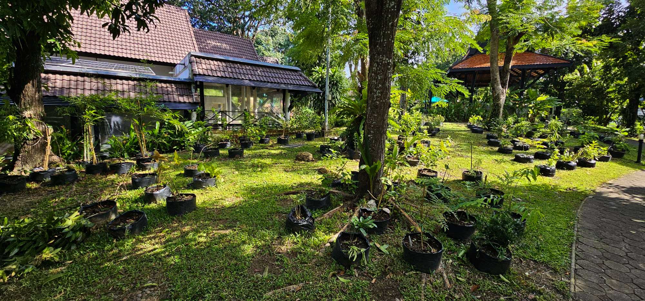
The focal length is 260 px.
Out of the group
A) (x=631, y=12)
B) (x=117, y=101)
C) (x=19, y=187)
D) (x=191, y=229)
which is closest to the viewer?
(x=191, y=229)

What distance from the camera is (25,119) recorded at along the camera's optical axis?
5.18 m

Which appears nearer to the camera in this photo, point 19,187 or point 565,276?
point 565,276

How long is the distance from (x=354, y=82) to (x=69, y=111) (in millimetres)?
11434

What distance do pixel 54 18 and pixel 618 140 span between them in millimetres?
15021

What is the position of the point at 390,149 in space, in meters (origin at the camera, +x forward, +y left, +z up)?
(6.59, -1.70, 0.03)

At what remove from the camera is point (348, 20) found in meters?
8.82

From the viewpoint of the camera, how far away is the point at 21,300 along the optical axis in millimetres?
2176

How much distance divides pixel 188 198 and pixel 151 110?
3.64m

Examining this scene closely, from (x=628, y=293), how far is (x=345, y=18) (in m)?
8.52

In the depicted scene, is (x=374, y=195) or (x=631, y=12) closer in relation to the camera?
(x=374, y=195)

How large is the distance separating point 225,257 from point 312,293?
1059 mm

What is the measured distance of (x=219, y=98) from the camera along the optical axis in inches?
454

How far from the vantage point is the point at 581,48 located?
11.5 metres

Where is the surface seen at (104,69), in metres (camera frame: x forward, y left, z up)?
(9.98, 8.35, 3.10)

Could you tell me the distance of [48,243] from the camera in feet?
8.99

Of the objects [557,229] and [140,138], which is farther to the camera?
[140,138]

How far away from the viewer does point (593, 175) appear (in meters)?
6.36

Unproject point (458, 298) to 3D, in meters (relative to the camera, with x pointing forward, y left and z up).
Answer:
(2.32, -1.21, -1.31)

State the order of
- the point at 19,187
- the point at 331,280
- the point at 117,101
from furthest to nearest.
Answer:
the point at 117,101, the point at 19,187, the point at 331,280

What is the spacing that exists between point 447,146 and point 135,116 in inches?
367

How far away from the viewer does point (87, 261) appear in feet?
8.86

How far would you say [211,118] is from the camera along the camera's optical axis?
363 inches
